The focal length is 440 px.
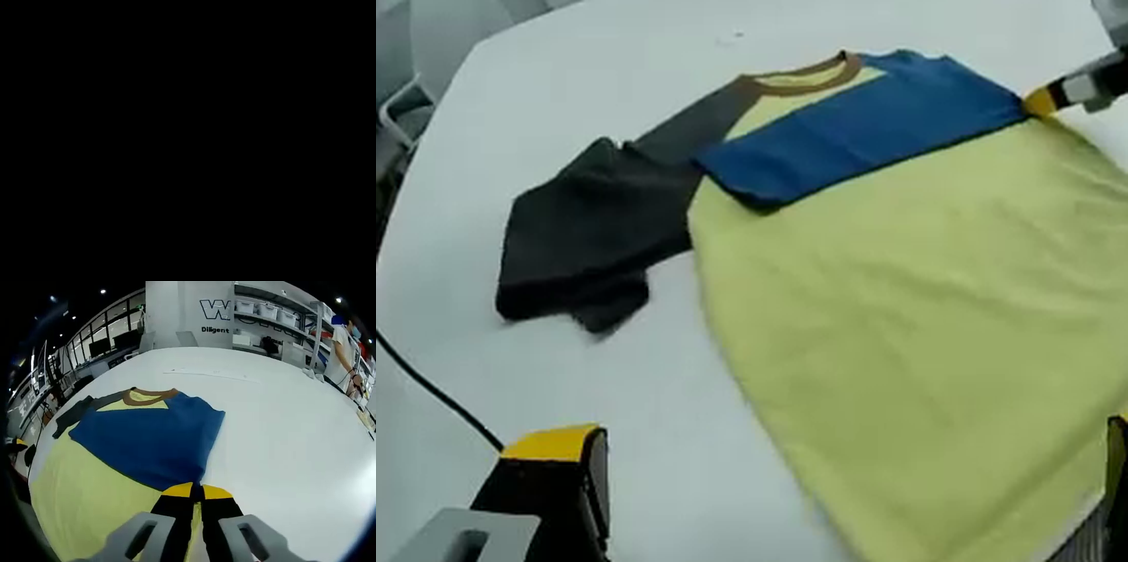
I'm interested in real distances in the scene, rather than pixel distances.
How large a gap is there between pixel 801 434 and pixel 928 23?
584 millimetres

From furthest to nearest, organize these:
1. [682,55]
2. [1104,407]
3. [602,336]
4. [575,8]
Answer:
[575,8], [682,55], [602,336], [1104,407]

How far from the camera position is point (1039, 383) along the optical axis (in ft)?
0.585

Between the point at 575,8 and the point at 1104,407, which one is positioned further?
the point at 575,8

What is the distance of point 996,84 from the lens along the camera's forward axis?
35.4 cm

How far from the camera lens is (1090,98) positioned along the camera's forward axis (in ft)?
0.840

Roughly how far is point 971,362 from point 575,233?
256 mm

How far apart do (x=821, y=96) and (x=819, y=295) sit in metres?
0.219

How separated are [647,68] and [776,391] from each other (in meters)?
0.425

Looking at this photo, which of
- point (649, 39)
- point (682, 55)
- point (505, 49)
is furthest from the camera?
point (505, 49)

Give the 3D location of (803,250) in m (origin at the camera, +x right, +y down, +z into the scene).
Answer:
(0.030, -0.018, 0.256)

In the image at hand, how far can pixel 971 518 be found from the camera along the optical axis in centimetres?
14.8

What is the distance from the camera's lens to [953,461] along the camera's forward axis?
0.166 metres

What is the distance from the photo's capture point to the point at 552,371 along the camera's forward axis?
22.5 cm

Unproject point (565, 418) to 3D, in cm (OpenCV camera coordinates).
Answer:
(-10.1, 7.2, 20.7)

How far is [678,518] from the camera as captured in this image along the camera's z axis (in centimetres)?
17.0

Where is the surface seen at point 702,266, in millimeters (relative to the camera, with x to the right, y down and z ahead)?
(-29, -8, 258)

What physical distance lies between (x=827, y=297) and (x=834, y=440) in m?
0.080

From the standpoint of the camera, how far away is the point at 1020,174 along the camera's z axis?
0.276m

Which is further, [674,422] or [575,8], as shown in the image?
[575,8]

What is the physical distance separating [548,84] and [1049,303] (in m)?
0.591

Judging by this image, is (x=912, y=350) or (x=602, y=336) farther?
(x=602, y=336)

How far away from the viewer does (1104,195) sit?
249mm
